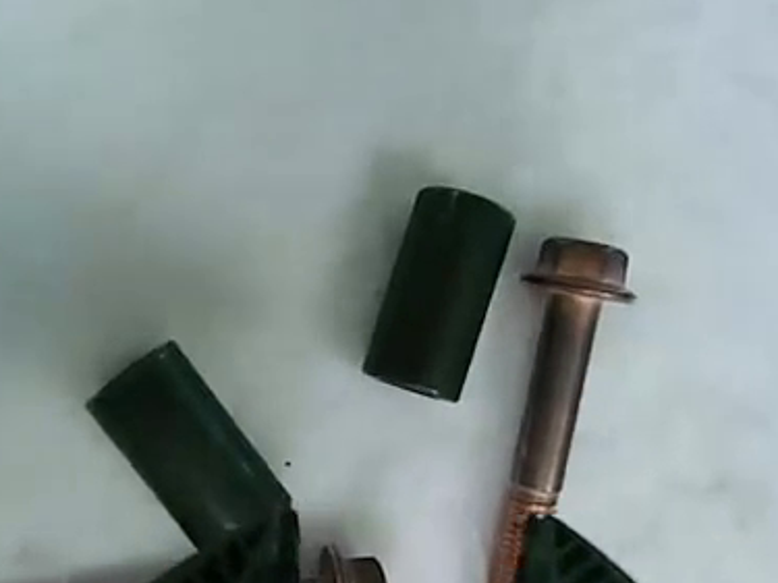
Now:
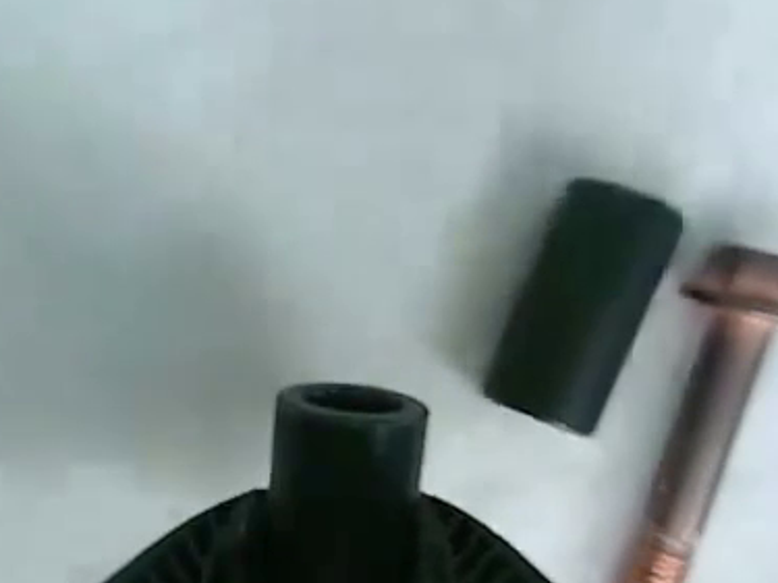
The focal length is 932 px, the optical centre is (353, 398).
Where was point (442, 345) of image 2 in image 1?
[327, 332]
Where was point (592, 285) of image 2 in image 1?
[443, 272]
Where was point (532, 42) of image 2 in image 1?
[384, 78]
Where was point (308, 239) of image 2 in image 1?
[204, 246]
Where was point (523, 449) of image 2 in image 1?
[402, 421]
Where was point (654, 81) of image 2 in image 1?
[488, 108]
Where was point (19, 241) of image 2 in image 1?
out of view
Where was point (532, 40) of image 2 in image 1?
[383, 77]
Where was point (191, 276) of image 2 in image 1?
[105, 281]
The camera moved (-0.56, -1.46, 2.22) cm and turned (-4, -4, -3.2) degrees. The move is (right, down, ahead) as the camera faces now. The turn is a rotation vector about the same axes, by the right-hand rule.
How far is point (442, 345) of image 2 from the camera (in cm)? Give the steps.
In image 1: (327, 332)
Lens distortion: small
Without the rotation = (327, 332) rotated by (4, 4, 3.2) degrees = (398, 267)
Disparity in y = 267 - 345 = -78 px
Pixels from centre = 267 - 398 = -131 px
Depth = (focal length * move down - pixels from centre * move ahead) / disparity = (932 * (-1.46) - (-131) * 2.22) / (-78) = (-1360.72 - (-290.82)) / (-78) = -1069.9 / (-78) = 13.7 cm
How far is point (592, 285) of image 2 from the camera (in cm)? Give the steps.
In image 1: (443, 272)
Lens distortion: small
Without the rotation = (443, 272) rotated by (4, 4, 3.2) degrees = (520, 211)
Disparity in y = 211 - 285 = -74 px
Pixels from centre = 211 - 398 = -187 px
Depth = (focal length * move down - pixels from centre * move ahead) / disparity = (932 * (-1.46) - (-187) * 2.22) / (-74) = (-1360.72 - (-415.14)) / (-74) = -945.58 / (-74) = 12.8 cm
